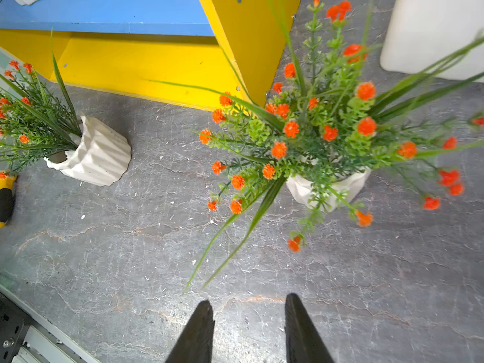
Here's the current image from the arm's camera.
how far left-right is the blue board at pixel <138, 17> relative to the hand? 11.2 cm left or so.
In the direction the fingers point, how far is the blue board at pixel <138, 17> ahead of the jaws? Approx. 21.7 cm.
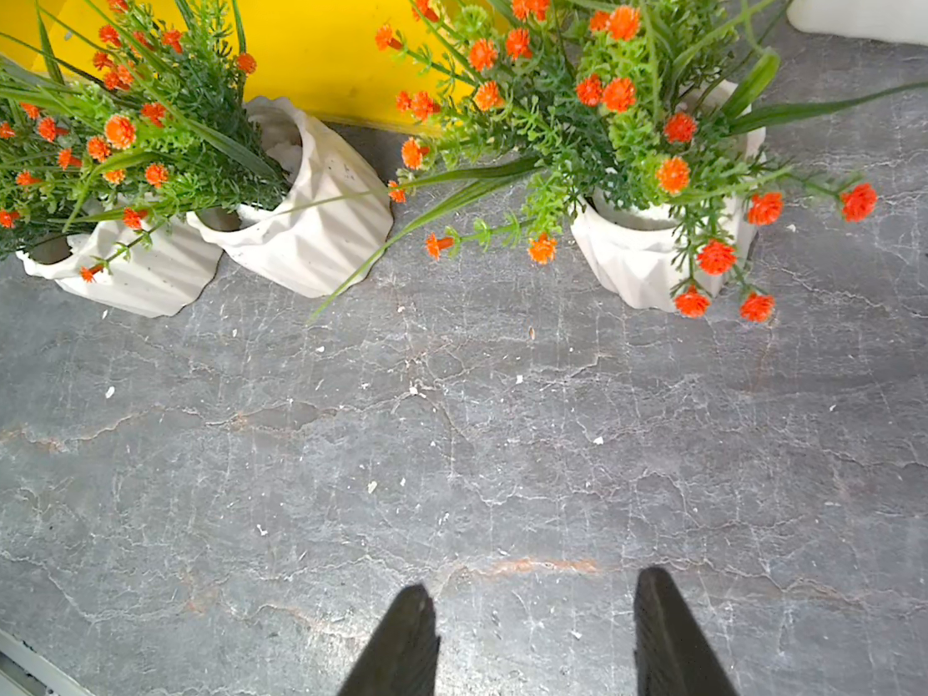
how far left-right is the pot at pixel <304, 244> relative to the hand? 12.2 cm left or so.
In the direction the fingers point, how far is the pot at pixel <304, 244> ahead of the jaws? Approx. 22.6 cm.
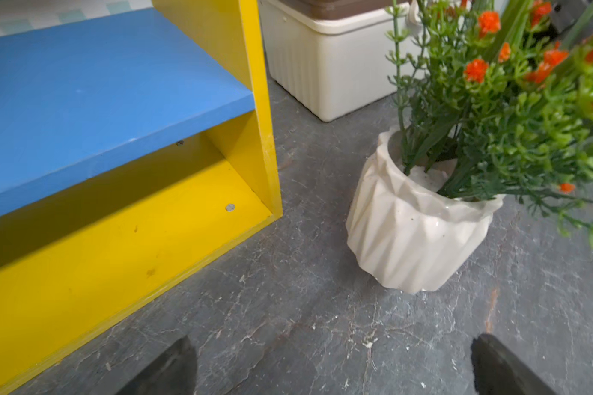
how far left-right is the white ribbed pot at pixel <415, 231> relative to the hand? 4.9 cm right or so.
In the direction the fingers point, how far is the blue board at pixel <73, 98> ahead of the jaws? Approx. 13.2 cm.
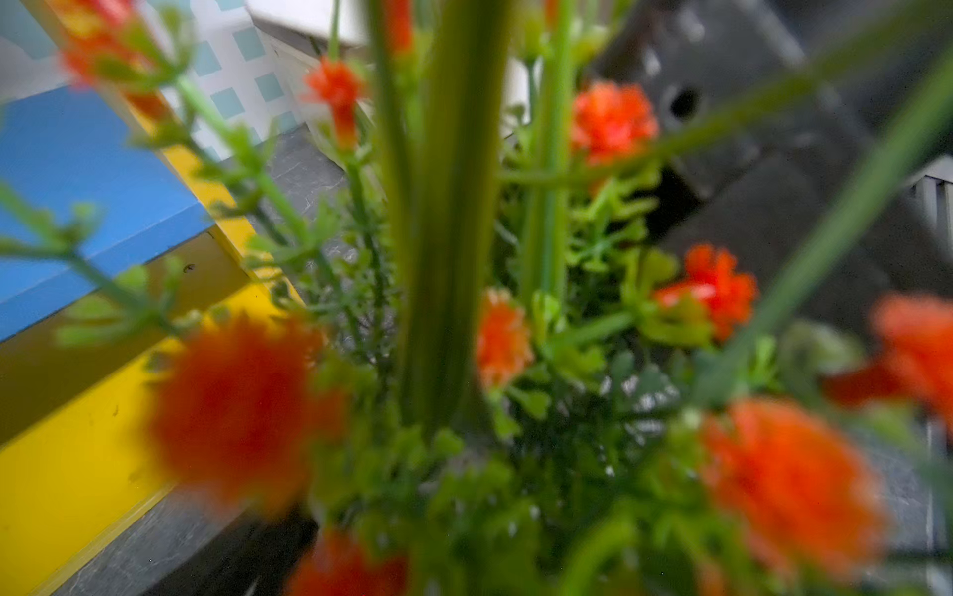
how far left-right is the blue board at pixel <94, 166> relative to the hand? 19.0 cm left or so.
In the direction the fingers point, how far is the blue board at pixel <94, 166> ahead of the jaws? Approx. 10.9 cm.
